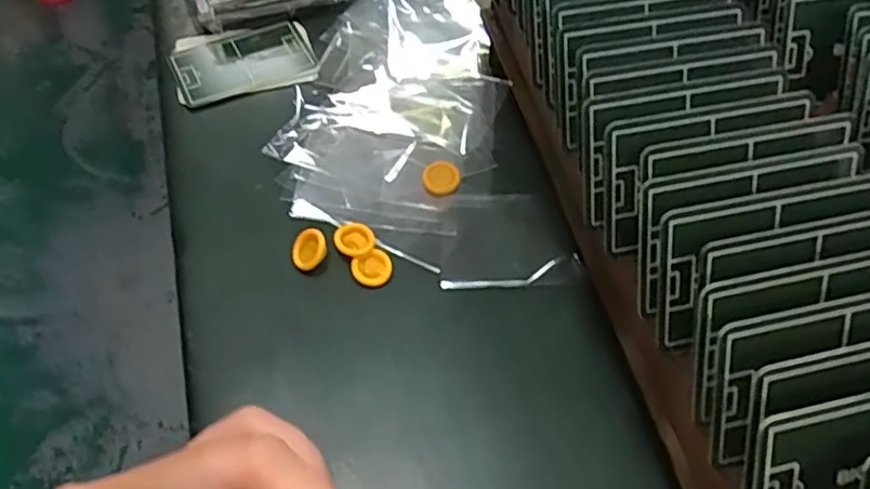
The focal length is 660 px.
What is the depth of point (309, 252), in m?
0.33
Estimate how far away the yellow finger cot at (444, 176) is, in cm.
36.3
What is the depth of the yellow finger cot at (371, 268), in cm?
33.0
